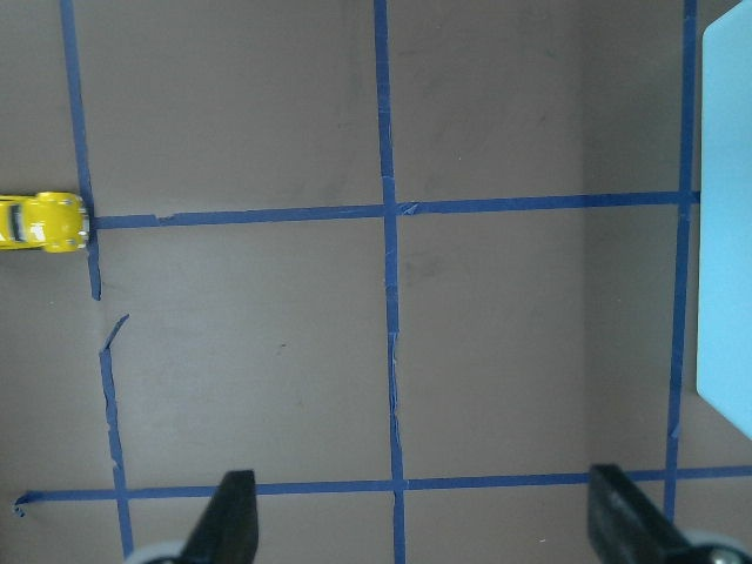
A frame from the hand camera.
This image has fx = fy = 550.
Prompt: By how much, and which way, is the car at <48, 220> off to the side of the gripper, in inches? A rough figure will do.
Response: left 11 inches

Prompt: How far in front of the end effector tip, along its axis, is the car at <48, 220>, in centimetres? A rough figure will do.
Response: 27 centimetres

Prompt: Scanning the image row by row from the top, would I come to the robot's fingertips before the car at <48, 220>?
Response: no

